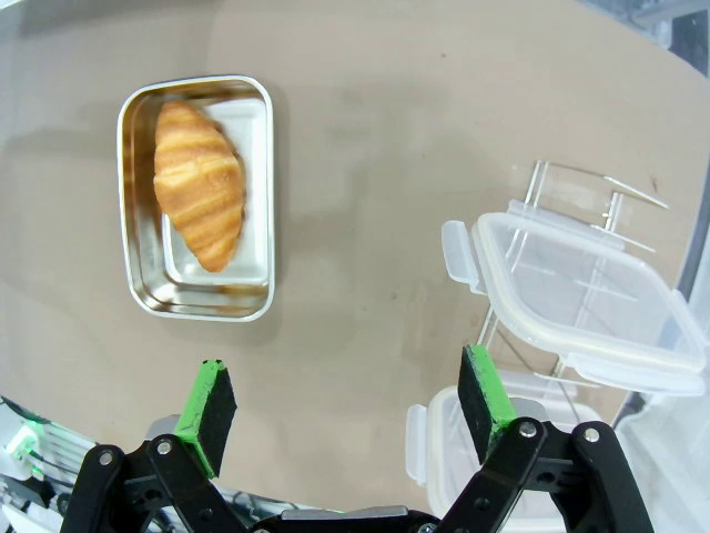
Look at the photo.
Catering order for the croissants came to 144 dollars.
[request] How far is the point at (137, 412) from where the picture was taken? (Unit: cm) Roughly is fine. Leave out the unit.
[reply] 40
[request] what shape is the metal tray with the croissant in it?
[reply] It's a rectangle with rounded corners.
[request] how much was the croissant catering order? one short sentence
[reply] It came to 144 dollars.
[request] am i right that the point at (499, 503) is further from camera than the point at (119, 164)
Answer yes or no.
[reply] No.
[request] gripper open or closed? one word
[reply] Open
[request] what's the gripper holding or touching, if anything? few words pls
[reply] Nothing between the fingers
